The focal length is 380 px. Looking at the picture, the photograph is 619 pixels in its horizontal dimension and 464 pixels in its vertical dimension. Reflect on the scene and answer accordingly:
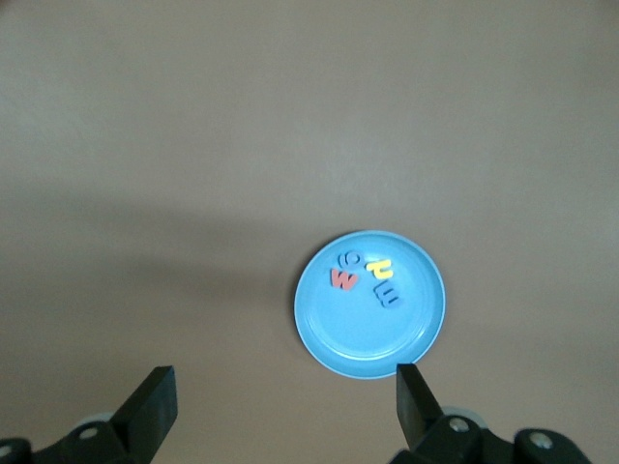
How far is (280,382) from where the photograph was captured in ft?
1.665

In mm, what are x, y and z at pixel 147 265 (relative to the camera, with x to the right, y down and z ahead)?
(-212, 41, 481)

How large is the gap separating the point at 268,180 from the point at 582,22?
1.484 feet

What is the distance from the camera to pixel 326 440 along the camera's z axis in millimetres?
519

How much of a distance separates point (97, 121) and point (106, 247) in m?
0.158

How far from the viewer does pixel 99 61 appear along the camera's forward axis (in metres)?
0.450

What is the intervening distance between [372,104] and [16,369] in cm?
57.5

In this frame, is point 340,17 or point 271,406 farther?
point 271,406

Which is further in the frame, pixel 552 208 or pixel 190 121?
pixel 552 208

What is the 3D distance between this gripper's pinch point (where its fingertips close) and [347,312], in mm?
341

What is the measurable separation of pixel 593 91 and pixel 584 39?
0.067 meters

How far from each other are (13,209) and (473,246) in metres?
0.594

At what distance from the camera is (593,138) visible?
1.627ft

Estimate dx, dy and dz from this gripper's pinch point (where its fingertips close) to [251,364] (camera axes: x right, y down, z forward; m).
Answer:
(-0.070, 0.117, 0.339)

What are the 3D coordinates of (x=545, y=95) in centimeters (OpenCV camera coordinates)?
(30.7, -18.2, 48.6)

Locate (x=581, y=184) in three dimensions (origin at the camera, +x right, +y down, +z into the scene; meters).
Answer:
(0.366, -0.067, 0.502)

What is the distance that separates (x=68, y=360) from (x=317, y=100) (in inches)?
18.44

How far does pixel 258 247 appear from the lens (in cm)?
48.8

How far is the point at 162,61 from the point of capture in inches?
17.89

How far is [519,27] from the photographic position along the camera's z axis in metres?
0.475

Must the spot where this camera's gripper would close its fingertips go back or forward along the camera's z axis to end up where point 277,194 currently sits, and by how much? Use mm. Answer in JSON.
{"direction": "forward", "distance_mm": 318}

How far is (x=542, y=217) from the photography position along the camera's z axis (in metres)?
0.504

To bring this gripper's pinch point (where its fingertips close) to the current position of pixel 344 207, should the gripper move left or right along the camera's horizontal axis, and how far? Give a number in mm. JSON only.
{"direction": "right", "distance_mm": 54}

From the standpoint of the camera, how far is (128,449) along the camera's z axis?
0.112 m

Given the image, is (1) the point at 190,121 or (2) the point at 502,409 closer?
(1) the point at 190,121
